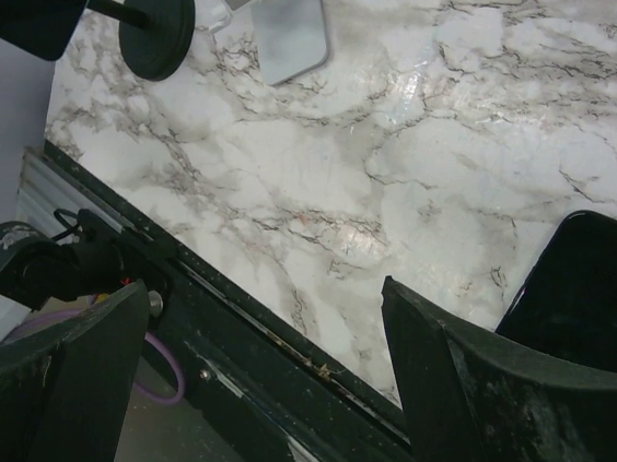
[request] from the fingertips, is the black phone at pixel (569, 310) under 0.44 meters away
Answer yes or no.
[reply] yes
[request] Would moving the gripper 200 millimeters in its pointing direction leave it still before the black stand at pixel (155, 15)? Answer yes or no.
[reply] yes
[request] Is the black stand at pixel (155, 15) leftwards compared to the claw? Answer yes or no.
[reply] yes
